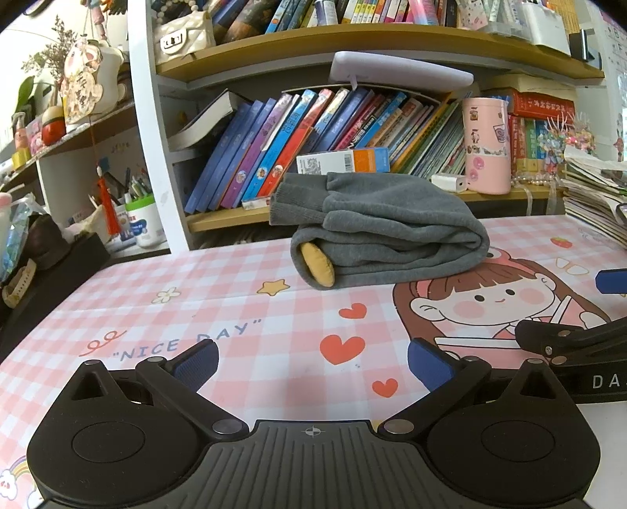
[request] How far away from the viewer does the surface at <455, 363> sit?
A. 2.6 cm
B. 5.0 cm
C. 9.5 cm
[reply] C
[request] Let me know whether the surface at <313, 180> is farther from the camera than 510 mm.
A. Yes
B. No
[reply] B
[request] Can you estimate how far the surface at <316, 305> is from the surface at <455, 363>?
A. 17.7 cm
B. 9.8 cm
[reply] A
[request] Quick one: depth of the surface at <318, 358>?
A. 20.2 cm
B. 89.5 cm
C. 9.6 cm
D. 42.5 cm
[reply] A
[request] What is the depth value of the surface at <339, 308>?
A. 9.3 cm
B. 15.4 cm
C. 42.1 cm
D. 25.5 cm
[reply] D
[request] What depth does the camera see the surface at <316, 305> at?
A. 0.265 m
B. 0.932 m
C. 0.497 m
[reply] A
